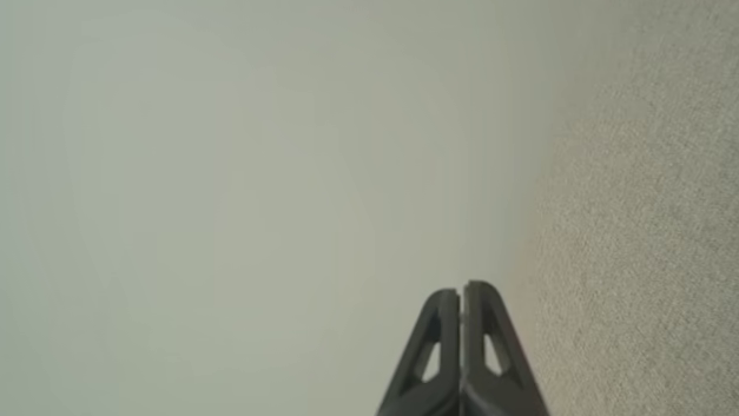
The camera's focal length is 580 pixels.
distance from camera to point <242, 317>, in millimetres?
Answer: 946 mm
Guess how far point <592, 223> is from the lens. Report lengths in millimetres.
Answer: 334 mm
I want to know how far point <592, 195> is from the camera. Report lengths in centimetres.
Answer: 33.9 cm
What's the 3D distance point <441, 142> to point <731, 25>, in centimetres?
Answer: 58.0 cm
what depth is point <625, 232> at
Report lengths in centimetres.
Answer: 28.5 cm
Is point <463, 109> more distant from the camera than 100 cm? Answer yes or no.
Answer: no
